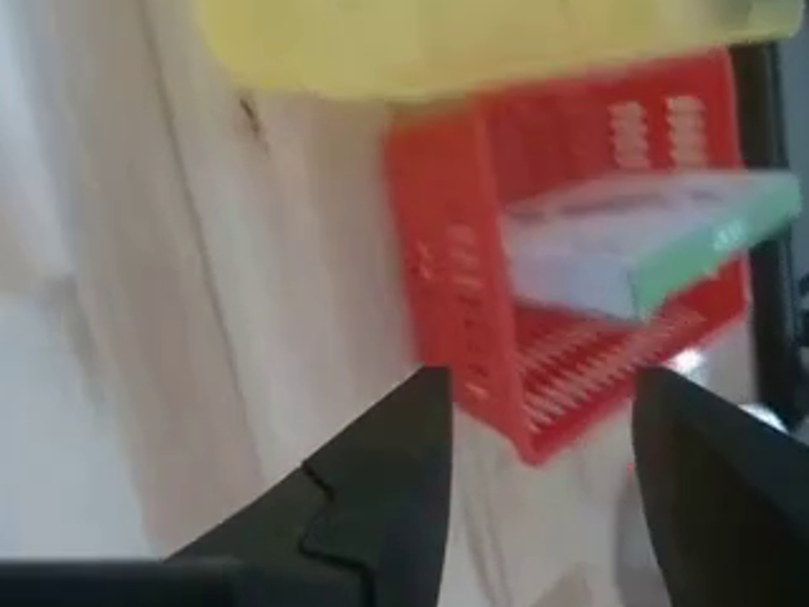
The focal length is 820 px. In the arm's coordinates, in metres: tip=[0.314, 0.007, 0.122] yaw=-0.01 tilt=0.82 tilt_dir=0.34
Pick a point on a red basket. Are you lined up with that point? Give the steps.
Red basket: at (542, 337)
Where the gripper would land if it went straight down: (110, 285)
Offset right in the image ≈ 0.157 m
Offset up in the image ≈ -0.034 m
Image right, in the arm's axes = (cos(yaw), sin(yaw)) = (cos(-0.01), sin(-0.01)) = (1.000, -0.010)
Image up, in the arm's axes = (-sin(yaw), cos(yaw)) = (0.010, 1.000)
Move = offset right * image right + offset up * image up = 0.157 * (1.000, -0.010) + (-0.034) * (0.010, 1.000) = (0.157, -0.036) m
Target = tip + move = (0.314, 0.007) + (0.157, -0.036) = (0.471, -0.029) m
Distance to move = sqrt(0.157^2 + (-0.036)^2) = 0.161 m
Lined up (within 0.02 m)? 0.161 >= 0.02, so no
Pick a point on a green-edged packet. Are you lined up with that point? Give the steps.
Green-edged packet: at (640, 239)
Where the gripper would land if it went straight down: (110, 285)
Offset right in the image ≈ 0.125 m
Offset up in the image ≈ 0.009 m
Image right, in the arm's axes = (cos(yaw), sin(yaw)) = (cos(-0.01), sin(-0.01)) = (1.000, -0.010)
Image up, in the arm's axes = (-sin(yaw), cos(yaw)) = (0.010, 1.000)
Move = offset right * image right + offset up * image up = 0.125 * (1.000, -0.010) + 0.009 * (0.010, 1.000) = (0.125, 0.008) m
Target = tip + move = (0.314, 0.007) + (0.125, 0.008) = (0.439, 0.015) m
Distance to move = sqrt(0.125^2 + 0.008^2) = 0.125 m
Lined up (within 0.02 m)? 0.125 >= 0.02, so no
